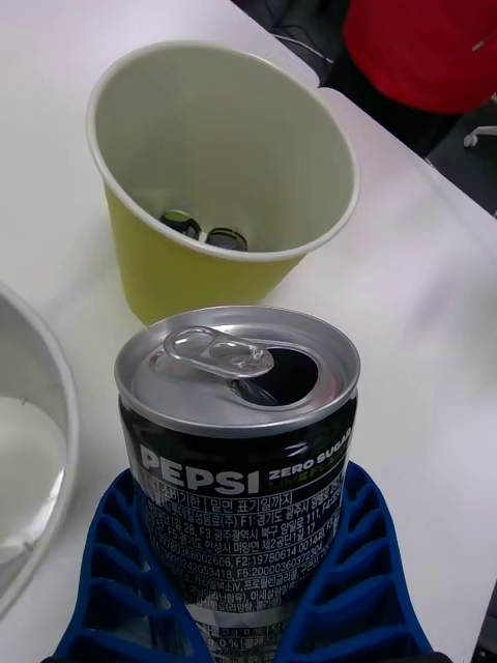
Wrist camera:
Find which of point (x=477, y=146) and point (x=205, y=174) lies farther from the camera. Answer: point (x=477, y=146)
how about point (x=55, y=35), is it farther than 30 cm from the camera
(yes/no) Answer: yes
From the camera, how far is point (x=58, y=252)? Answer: 46.8 cm
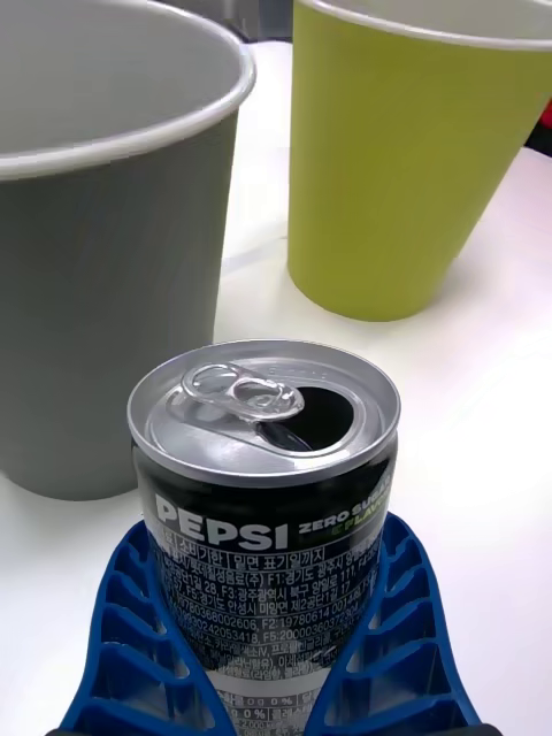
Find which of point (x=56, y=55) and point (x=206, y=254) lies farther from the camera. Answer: point (x=56, y=55)
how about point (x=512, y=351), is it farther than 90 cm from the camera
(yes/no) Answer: no
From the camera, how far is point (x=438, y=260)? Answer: 37.9 cm
